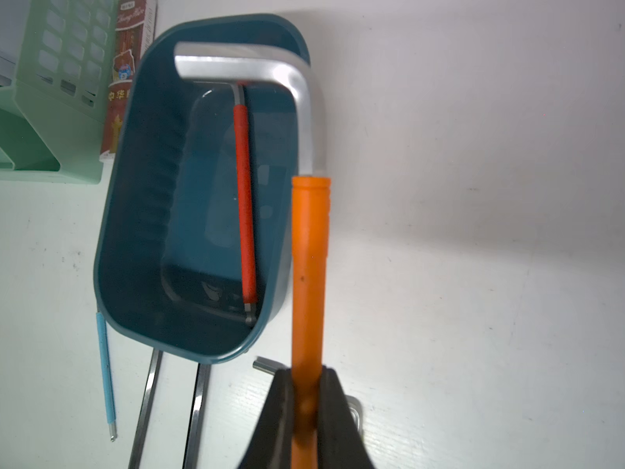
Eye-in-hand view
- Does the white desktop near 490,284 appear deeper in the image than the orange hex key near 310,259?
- Yes
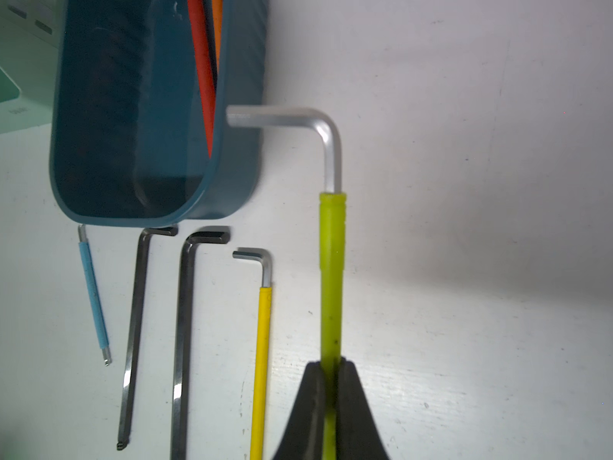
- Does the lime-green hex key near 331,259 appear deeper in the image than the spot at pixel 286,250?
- No
